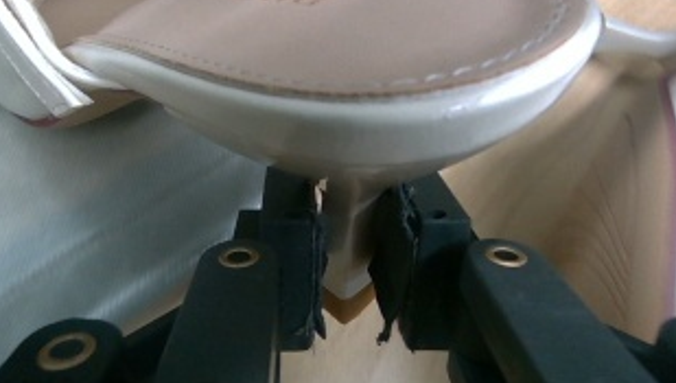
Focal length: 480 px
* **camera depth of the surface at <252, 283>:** 0.069 m
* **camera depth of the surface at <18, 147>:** 0.150 m
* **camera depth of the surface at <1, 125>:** 0.152 m
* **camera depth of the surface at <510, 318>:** 0.063 m
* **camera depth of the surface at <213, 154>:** 0.163 m
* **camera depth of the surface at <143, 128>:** 0.162 m
